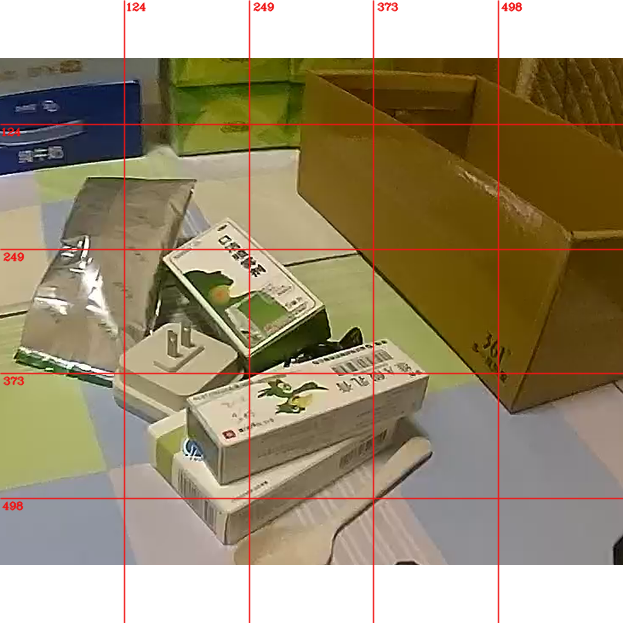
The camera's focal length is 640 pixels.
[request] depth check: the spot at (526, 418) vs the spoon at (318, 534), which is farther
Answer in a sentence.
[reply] That would be the spot at (526, 418).
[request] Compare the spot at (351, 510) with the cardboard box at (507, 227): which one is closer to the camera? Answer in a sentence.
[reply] The closer one is the spot at (351, 510).
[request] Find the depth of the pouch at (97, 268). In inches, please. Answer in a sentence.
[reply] That's 16.5 in.
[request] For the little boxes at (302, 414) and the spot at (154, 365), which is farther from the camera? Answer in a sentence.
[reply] The spot at (154, 365) is deeper.
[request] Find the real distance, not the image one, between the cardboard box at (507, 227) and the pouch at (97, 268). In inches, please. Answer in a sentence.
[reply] I get 10.7 in.
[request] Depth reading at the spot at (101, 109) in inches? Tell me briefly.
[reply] Somewhere near 25.3 in.
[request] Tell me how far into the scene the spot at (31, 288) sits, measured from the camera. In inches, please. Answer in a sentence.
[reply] The spot at (31, 288) sits about 18.4 in away.
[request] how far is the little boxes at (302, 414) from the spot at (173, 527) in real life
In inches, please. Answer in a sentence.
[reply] My estimate is 3.5 in.
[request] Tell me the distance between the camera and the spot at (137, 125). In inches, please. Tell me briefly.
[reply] 26.5 in or so.
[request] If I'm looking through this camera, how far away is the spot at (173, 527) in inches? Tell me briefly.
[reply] 12.0 in.
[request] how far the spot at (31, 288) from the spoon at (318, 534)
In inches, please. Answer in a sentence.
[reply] It's about 12.0 in.
